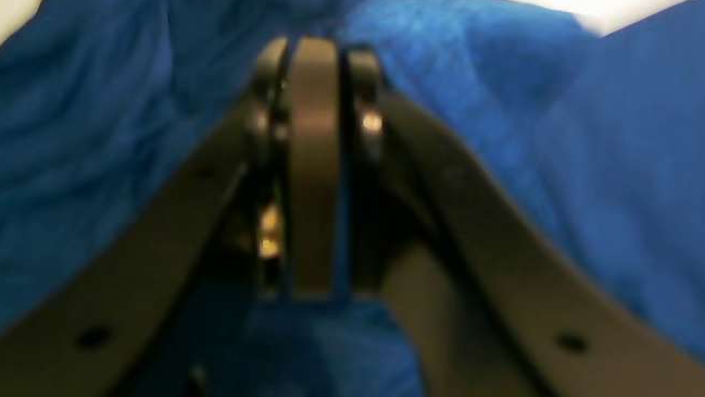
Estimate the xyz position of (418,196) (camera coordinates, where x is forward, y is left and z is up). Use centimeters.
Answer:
(8.4, -0.9, 0.1)

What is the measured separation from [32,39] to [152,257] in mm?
381

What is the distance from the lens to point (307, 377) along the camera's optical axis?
0.315m

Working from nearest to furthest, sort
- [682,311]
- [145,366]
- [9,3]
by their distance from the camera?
[145,366], [682,311], [9,3]

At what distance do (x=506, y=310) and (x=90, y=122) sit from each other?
0.355 metres

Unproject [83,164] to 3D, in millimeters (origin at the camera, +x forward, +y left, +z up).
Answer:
(358, 165, 21)

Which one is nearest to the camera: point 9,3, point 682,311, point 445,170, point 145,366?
point 145,366

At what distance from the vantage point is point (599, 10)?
1.066ft

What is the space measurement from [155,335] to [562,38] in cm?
31.4

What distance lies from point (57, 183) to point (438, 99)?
0.235 meters

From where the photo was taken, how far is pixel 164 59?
362 mm

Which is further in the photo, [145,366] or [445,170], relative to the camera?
[445,170]

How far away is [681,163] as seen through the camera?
0.308 metres

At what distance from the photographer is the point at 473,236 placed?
0.241ft

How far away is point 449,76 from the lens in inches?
13.11

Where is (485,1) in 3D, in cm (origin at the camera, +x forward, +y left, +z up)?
(33.2, -7.6, 11.2)

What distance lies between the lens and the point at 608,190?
1.020 feet

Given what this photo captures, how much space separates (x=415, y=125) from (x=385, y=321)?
0.235 meters

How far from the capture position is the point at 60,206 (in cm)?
35.5

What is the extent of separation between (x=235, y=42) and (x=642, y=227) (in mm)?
247

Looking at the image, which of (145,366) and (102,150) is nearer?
(145,366)

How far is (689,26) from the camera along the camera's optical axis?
0.317m

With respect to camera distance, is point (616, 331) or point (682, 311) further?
point (682, 311)
